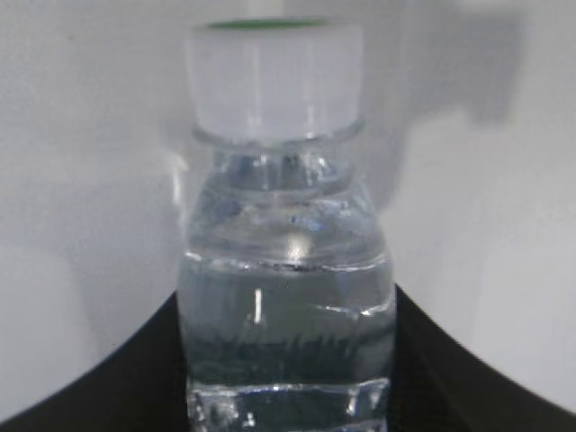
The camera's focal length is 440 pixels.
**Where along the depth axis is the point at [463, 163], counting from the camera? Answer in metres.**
0.128 m

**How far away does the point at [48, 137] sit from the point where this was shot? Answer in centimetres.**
11.5 cm

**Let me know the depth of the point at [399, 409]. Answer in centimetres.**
8.7 cm

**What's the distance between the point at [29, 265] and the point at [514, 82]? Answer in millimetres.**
147 mm

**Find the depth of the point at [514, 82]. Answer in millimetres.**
118 mm

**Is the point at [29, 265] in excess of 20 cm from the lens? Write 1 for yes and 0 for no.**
0

